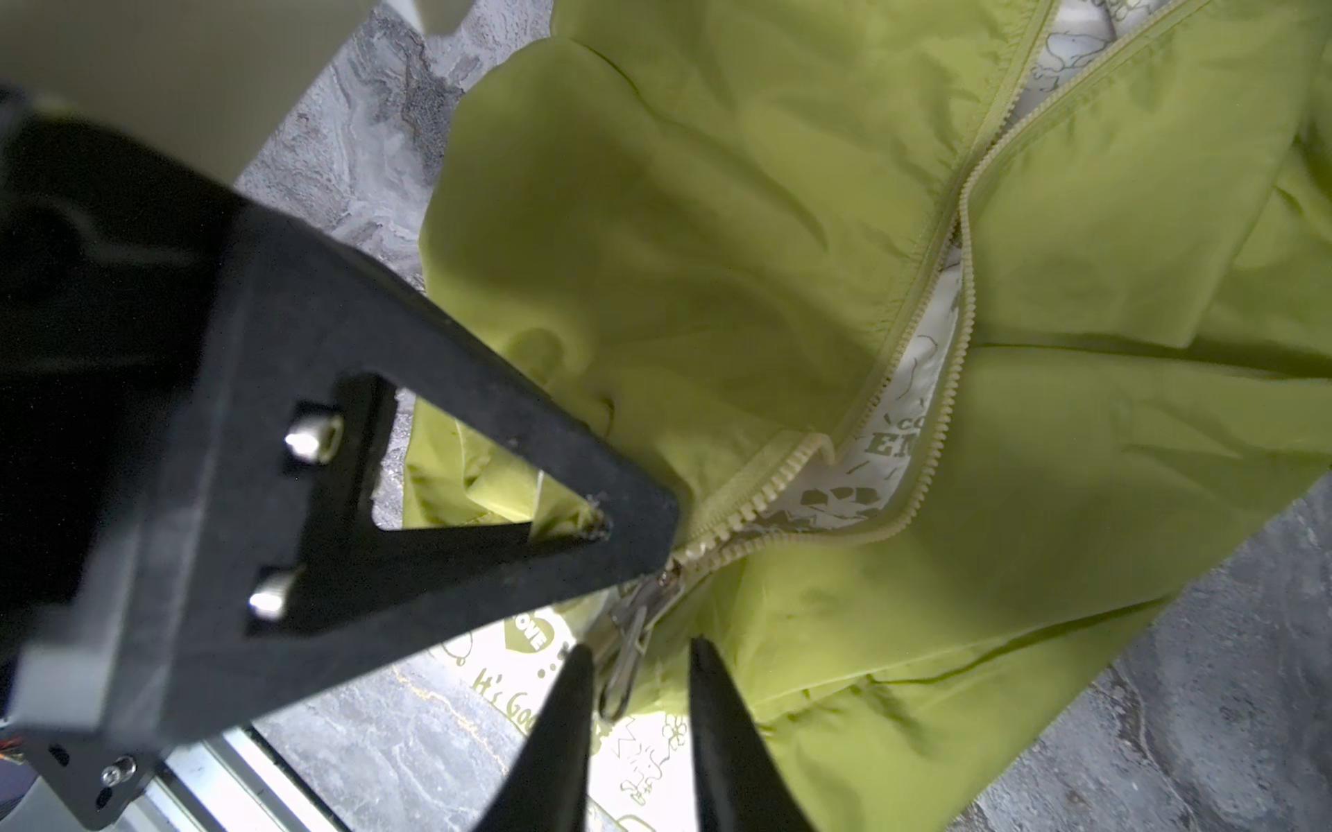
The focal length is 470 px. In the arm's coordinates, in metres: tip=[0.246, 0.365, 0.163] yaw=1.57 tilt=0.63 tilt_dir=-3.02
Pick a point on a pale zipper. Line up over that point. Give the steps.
Pale zipper: pixel (659, 591)
Going straight down, the gripper lands at: (640, 658)
Error right in the image ≈ 0.004 m
Error up in the image ≈ 0.014 m
Image right, in the arm's axes = (cos(yaw), sin(yaw)) = (cos(1.57), sin(1.57)) = (0.001, 1.000)
Image up, in the arm's axes = (-sin(yaw), cos(yaw)) = (-1.000, 0.001)
Move = error right * image right + error up * image up = 0.004 * (0.001, 1.000) + 0.014 * (-1.000, 0.001) = (-0.014, 0.004) m
New position = tip + move = (0.246, 0.365) + (-0.014, 0.004) = (0.232, 0.369) m
Length of the move = sqrt((-0.014)^2 + 0.004^2) = 0.015 m
Lined up before the move (within 0.02 m)? 0.015 < 0.02, so yes
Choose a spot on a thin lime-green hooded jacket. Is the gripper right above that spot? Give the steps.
Thin lime-green hooded jacket: pixel (728, 177)
Going straight down, the gripper lands at: (640, 658)
Error right in the image ≈ 0.037 m
Error up in the image ≈ 0.178 m
Image right, in the arm's axes = (cos(yaw), sin(yaw)) = (cos(1.57), sin(1.57)) = (0.001, 1.000)
Image up, in the arm's axes = (-sin(yaw), cos(yaw)) = (-1.000, 0.001)
Move = error right * image right + error up * image up = 0.037 * (0.001, 1.000) + 0.178 * (-1.000, 0.001) = (-0.178, 0.037) m
New position = tip + move = (0.246, 0.365) + (-0.178, 0.037) = (0.068, 0.402) m
Length of the move = sqrt((-0.178)^2 + 0.037^2) = 0.182 m
Lined up (within 0.02 m)? 0.182 >= 0.02, so no
